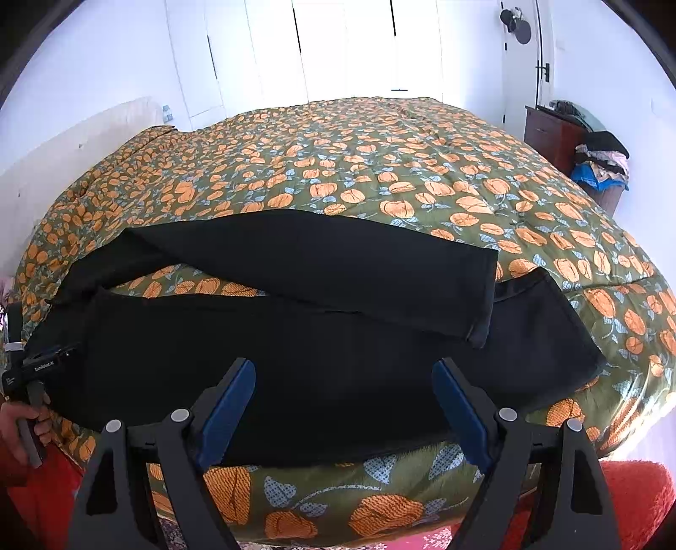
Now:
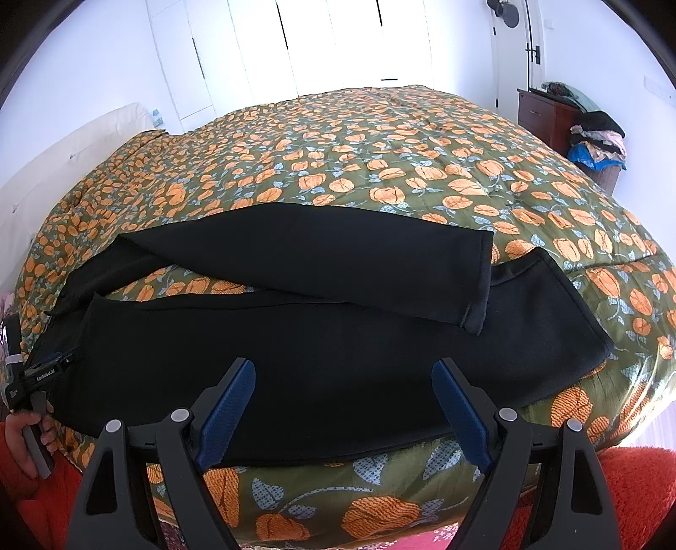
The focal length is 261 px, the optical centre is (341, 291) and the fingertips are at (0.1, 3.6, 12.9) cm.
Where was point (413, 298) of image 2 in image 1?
[421, 311]
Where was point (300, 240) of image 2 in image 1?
[312, 248]
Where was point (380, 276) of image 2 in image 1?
[389, 288]
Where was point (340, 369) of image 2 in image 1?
[350, 375]
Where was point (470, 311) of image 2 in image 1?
[474, 326]
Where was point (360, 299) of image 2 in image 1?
[370, 309]
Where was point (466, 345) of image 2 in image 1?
[470, 358]
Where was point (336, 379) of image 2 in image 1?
[347, 384]
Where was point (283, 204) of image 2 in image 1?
[295, 211]
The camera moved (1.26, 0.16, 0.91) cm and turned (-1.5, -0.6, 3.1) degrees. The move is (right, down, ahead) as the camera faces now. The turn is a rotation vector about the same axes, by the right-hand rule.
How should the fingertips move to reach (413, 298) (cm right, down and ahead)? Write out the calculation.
In image 1: (421, 311)
Lens distortion: too large to triangulate
Estimated depth ~ 19.3 cm
Right of the camera ~ 5.5 cm
Down from the camera ~ 0.6 cm
Offset = (right, down, depth) - fingertips = (5.5, 0.6, 19.3) - (0.1, 3.6, 12.9) = (5.4, -3.0, 6.4) cm
Between the fingers? no
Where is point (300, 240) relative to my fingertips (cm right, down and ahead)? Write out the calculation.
In image 1: (312, 248)
Lens distortion: too large to triangulate
Estimated depth ~ 26.9 cm
Right of the camera ~ -4.3 cm
Down from the camera ~ -5.4 cm
Offset = (right, down, depth) - fingertips = (-4.3, -5.4, 26.9) - (0.1, 3.6, 12.9) = (-4.4, -9.0, 14.0) cm
Between the fingers? no
